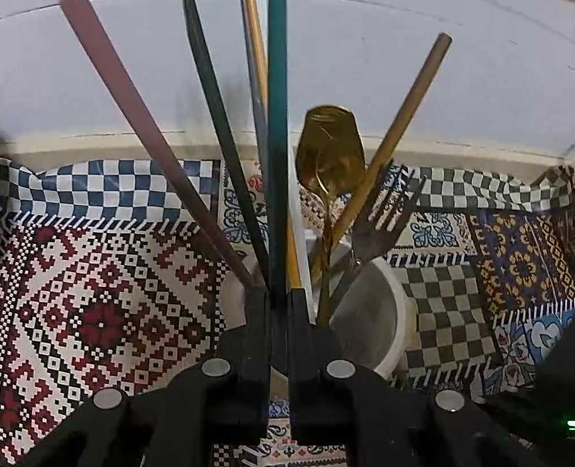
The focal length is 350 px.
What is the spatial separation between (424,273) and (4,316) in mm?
359

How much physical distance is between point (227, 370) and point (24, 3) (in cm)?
26.2

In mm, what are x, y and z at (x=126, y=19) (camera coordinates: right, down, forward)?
(-109, -143, 186)

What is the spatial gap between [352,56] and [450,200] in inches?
7.32

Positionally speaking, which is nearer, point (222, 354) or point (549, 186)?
point (222, 354)

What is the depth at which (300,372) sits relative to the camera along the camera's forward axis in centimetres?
8.5

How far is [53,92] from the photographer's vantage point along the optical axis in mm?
221

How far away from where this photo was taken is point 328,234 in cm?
17.9

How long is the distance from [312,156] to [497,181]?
0.303 metres

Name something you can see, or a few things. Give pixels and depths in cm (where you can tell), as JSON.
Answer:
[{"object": "white cylindrical plastic holder", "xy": [372, 318], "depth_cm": 18.8}, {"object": "patchwork-patterned cloth", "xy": [98, 301], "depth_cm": 23.7}, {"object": "dusty-pink slim handle", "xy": [144, 124], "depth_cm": 9.1}, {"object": "dark green slim handle", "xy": [223, 130]}, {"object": "teal straight handle", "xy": [278, 101]}, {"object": "gold spoon", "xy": [330, 153], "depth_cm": 15.5}]

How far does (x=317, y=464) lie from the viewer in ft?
0.660

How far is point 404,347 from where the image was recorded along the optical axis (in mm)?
164

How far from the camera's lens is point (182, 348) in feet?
0.760

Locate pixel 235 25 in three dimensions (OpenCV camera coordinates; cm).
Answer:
(-3.5, -14.0, 20.6)

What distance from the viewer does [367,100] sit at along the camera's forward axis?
27.6cm

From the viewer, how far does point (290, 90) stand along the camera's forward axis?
0.262 m

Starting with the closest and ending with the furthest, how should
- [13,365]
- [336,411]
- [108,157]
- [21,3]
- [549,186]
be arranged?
[336,411]
[21,3]
[13,365]
[108,157]
[549,186]

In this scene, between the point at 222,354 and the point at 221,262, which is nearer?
the point at 222,354
